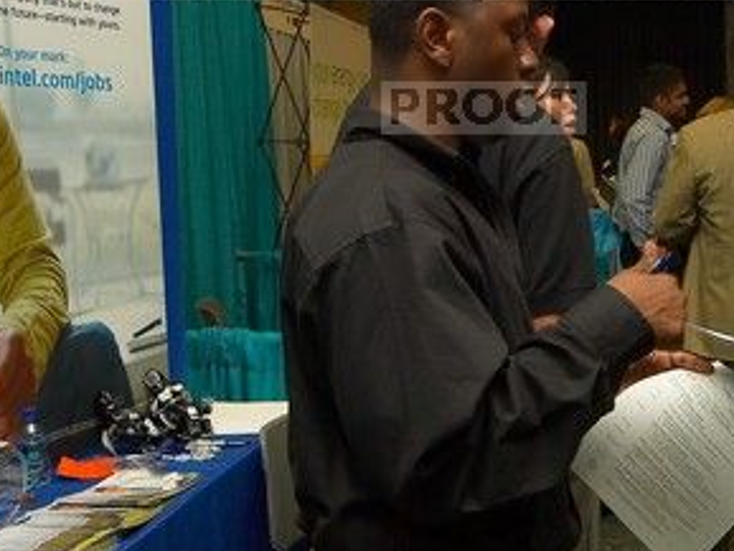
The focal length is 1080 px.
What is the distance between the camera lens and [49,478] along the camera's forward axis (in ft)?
7.06

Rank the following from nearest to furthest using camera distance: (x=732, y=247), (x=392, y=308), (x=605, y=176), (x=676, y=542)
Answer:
(x=392, y=308) → (x=676, y=542) → (x=732, y=247) → (x=605, y=176)

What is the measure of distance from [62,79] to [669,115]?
3.85 metres

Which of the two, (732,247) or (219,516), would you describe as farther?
(732,247)

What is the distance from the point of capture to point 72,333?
2245 millimetres

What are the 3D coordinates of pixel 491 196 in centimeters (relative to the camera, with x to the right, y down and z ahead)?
(16, -10, 135)

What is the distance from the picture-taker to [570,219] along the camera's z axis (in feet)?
7.79

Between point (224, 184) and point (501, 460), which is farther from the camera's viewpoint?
point (224, 184)

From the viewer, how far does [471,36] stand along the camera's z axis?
127 centimetres

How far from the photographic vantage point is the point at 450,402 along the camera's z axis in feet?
3.42

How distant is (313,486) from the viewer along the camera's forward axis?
4.06 ft

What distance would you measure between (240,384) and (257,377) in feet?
0.20

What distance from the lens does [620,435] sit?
1330 millimetres

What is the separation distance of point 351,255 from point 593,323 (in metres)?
0.27

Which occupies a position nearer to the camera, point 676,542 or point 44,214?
point 676,542

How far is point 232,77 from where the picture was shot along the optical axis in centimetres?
349

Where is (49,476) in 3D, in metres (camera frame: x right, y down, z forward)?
(-0.61, 0.39, 2.16)

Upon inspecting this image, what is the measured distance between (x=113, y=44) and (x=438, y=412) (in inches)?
62.1

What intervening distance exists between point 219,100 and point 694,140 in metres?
1.50

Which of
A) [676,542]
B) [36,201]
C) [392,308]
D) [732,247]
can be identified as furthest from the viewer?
[732,247]

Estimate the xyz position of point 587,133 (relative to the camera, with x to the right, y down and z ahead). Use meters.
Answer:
(2.08, -1.34, 9.97)

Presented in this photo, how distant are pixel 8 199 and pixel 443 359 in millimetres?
1271

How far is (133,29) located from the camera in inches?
95.6
